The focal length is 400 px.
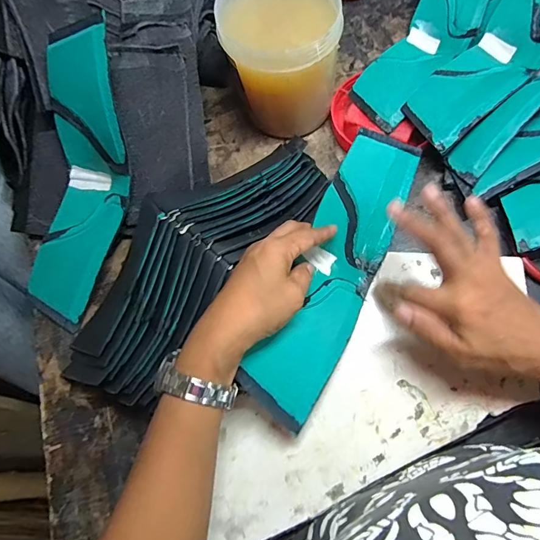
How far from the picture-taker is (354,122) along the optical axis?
1.449ft

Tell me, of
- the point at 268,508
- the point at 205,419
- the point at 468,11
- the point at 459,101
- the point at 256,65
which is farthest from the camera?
the point at 468,11

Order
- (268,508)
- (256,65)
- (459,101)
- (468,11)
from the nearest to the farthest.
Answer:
(268,508) → (256,65) → (459,101) → (468,11)

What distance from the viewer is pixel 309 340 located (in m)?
0.338

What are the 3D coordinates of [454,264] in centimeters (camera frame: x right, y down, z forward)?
(14.3, -0.5, 29.5)

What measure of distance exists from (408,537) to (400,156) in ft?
1.041

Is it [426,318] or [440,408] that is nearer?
[426,318]

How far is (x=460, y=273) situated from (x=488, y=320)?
0.039 metres

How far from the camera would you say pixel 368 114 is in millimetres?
438

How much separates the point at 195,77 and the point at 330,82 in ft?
0.476

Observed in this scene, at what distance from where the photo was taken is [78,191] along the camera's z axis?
17.88 inches

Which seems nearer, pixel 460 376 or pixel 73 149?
pixel 460 376

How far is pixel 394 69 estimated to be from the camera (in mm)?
450

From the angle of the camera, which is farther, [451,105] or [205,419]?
[451,105]

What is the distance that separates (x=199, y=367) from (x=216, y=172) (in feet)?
0.864

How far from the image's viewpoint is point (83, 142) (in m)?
0.429

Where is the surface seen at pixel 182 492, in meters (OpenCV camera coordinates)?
(-0.053, 0.138, 0.261)

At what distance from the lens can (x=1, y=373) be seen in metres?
0.599

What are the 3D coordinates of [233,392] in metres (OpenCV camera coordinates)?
(-0.024, 0.085, 0.287)

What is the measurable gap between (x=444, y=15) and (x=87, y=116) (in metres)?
0.434

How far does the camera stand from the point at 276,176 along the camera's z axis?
38.3 cm

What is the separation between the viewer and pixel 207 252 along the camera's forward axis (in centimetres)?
36.6

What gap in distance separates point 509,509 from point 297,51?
1.204 ft
